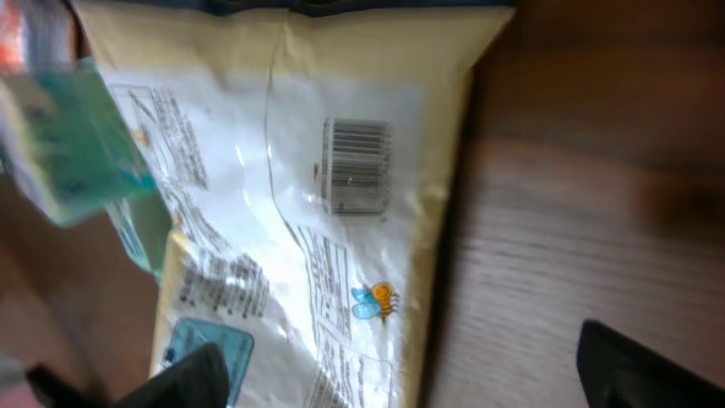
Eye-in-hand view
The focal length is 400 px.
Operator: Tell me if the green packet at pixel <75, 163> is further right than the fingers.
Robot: No
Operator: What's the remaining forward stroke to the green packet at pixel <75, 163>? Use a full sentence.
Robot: Along the tool axis, the green packet at pixel <75, 163> sits beyond the tool tip by 56 mm.
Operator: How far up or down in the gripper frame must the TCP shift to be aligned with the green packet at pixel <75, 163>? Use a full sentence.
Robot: Aligning the fingers with the green packet at pixel <75, 163>, as seen in the wrist camera, takes a vertical move of 33 mm up.
